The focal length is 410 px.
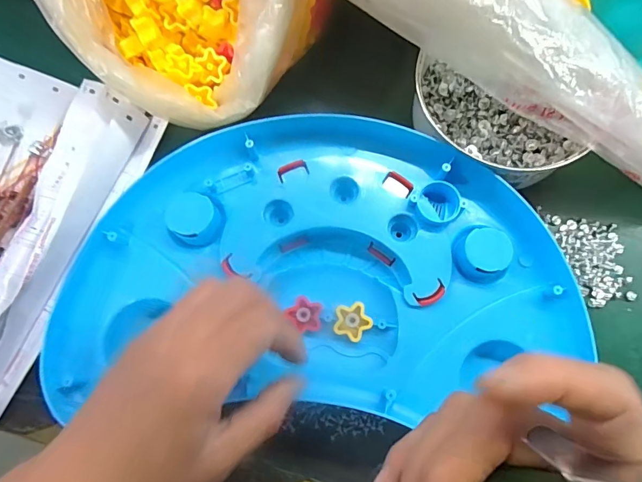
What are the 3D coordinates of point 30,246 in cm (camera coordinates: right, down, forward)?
(-19.3, 0.3, 28.4)

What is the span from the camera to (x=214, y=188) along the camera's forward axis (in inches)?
11.82

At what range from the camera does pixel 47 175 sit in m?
0.305

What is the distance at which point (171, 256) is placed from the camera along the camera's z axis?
0.293 m

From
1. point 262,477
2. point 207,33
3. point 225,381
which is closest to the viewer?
point 225,381

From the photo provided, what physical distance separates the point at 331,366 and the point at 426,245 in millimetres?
107

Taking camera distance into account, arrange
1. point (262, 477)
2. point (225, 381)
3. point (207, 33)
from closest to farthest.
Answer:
point (225, 381) < point (262, 477) < point (207, 33)

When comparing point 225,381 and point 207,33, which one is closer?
point 225,381

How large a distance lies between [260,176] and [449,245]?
146 millimetres

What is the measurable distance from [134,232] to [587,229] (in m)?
0.343

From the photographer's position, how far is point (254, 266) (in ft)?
0.932

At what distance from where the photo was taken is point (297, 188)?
0.982ft

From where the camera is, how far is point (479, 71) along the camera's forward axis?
27.5 centimetres

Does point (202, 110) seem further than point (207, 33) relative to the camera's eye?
No

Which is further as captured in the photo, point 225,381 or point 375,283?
point 375,283

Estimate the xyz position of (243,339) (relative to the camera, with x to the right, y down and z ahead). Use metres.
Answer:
(-0.035, 0.045, 0.190)

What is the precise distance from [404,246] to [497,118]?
0.139 meters

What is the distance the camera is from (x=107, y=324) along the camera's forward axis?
0.276 m

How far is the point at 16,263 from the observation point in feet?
0.925

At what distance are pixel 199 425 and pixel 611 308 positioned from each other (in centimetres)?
30.6

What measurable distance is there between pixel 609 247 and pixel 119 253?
0.366m

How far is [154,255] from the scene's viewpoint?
0.955ft

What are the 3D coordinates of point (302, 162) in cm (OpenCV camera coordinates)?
(-1.3, -5.8, 30.4)
